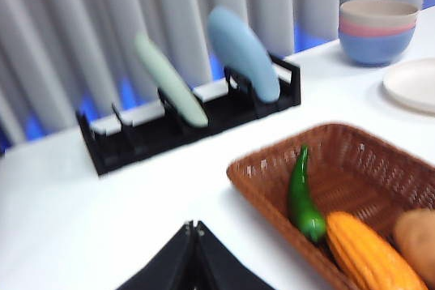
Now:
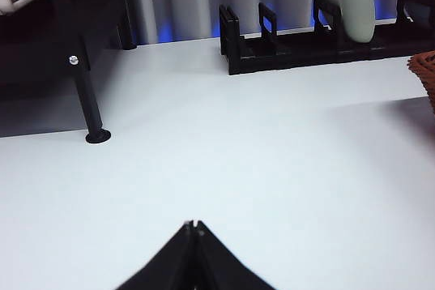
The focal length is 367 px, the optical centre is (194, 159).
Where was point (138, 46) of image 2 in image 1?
[6, 150]
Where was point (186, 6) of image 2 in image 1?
[46, 102]
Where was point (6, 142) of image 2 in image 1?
out of view
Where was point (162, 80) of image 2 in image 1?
[36, 195]
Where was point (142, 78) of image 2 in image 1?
[16, 197]
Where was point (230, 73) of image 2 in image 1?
[99, 173]
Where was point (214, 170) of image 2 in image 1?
out of view
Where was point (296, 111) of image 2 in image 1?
[157, 212]
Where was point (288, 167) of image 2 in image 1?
hidden
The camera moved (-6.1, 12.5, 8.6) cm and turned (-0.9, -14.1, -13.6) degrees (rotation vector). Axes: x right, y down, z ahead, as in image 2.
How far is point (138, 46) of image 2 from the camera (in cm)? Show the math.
Same point in image 1: (6, 150)
Lens distortion: small
With the camera's turn undone = (6, 150) rotated by (0.9, 14.1, 13.6) degrees = (115, 115)
Shift in y = 115 - 46 = 69 px
Pixels from centre = 115 - 159 = -44 px
Depth = (focal length * move down - pixels from centre * move ahead) / shift = (367 * 12.5 - (-44) * 8.6) / 69 = (4587.5 - (-378.4)) / 69 = 4965.9 / 69 = 72.0 cm
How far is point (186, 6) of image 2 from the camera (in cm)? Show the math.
Same point in image 1: (46, 102)
Lens distortion: small
With the camera's turn undone = (46, 102) rotated by (0.9, 14.1, 13.6) degrees = (159, 79)
Shift in y = 79 - 6 = 73 px
Pixels from centre = 79 - 159 = -80 px
Depth = (focal length * move down - pixels from centre * move ahead) / shift = (367 * 12.5 - (-80) * 8.6) / 73 = (4587.5 - (-688)) / 73 = 5275.5 / 73 = 72.3 cm
